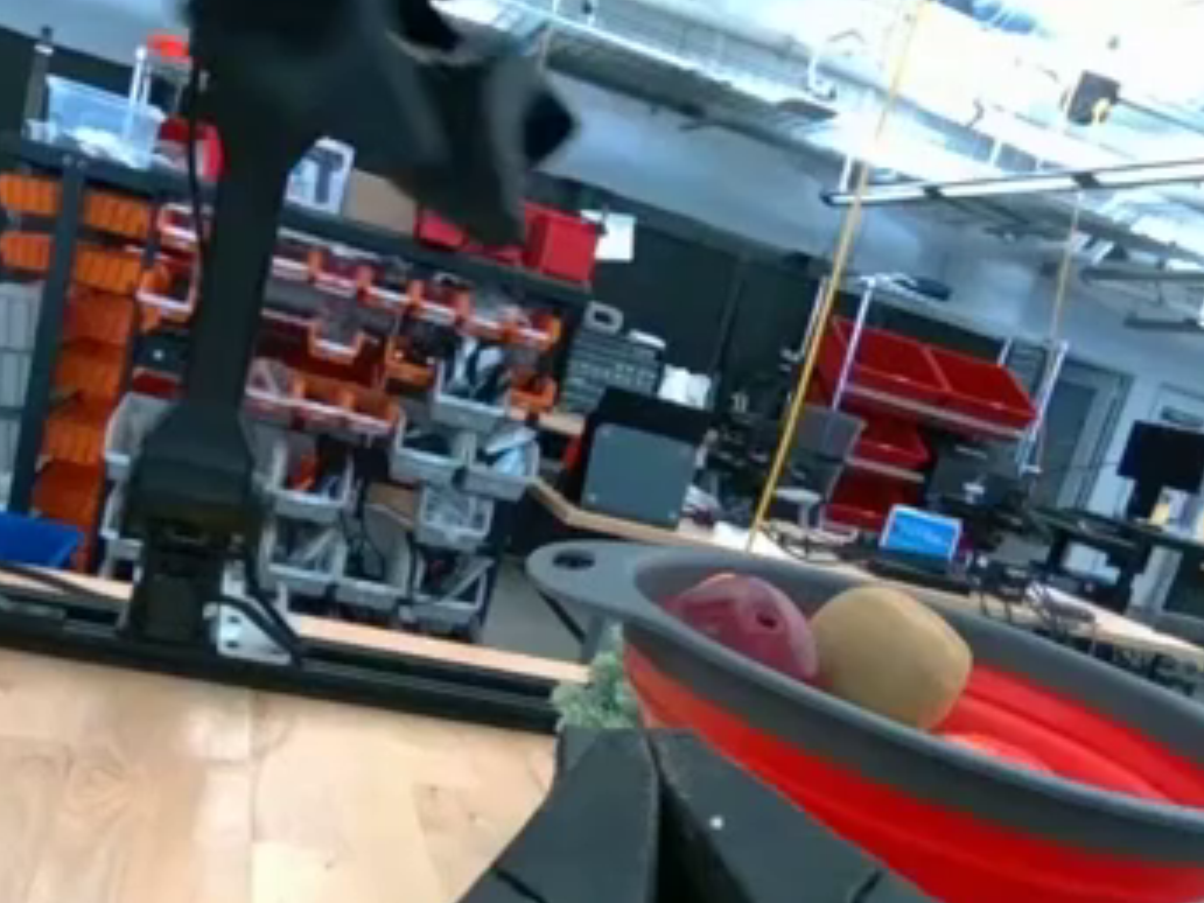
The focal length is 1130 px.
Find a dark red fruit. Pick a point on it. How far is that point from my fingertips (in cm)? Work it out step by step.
Where the fingertips would meet: at (639, 773), depth ≈ 10.9 cm
Dark red fruit: at (729, 607), depth ≈ 29.7 cm
Ahead = object depth − fingertip depth = 29.7 − 10.9 = 18.8 cm
Right of the fingertips ≈ 4.2 cm
Down from the fingertips ≈ -1.2 cm
Straight-line distance = √(ahead² + right² + down²) = √(18.8² + 4.2² + (-1.2)²) = 19.3 cm
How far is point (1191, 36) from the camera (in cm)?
453.9
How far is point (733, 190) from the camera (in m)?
5.439
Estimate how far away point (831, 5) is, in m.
4.984
